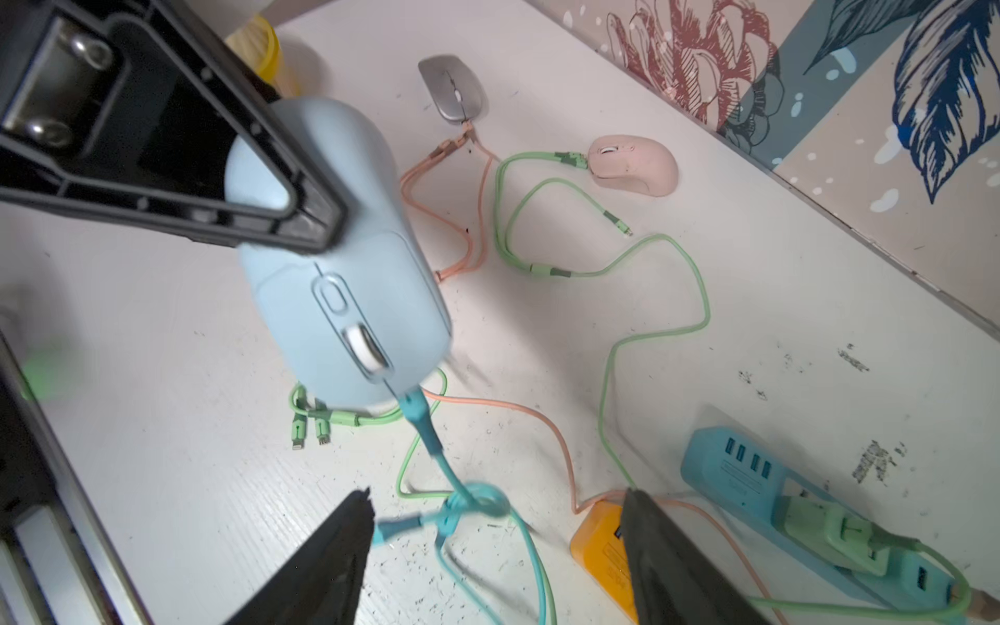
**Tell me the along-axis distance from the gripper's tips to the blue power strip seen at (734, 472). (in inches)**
Roughly 5 inches

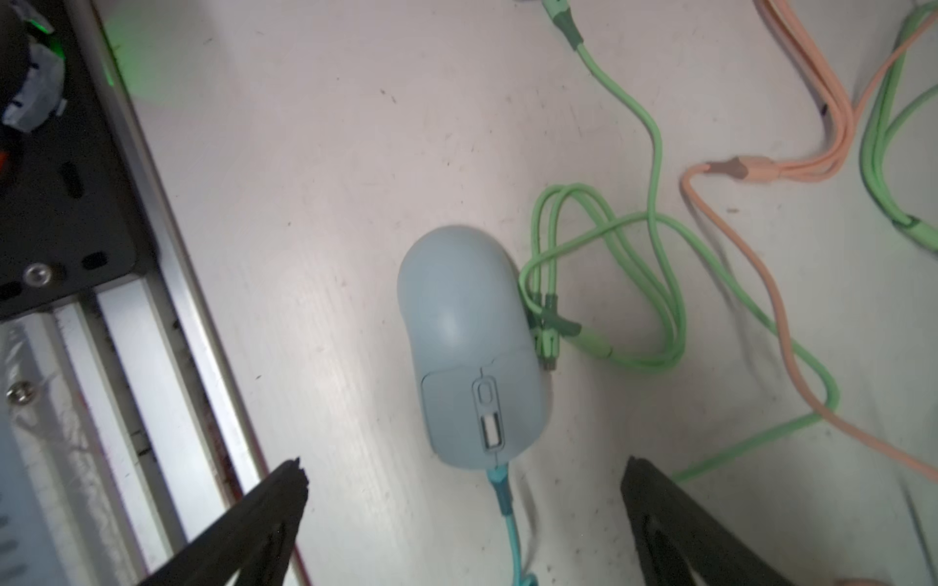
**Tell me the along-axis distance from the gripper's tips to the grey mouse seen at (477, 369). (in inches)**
Roughly 2 inches

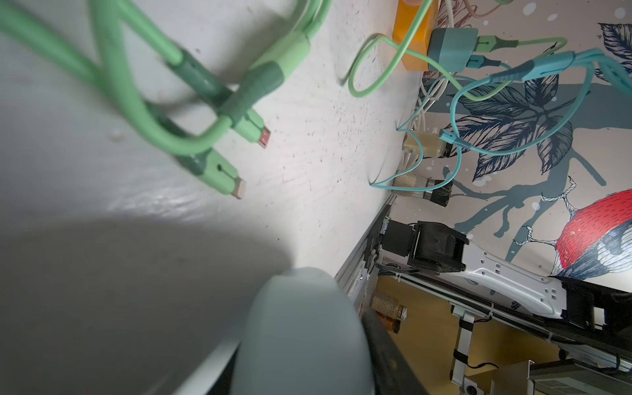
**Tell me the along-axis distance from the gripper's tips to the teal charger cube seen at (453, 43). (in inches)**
Roughly 9 inches

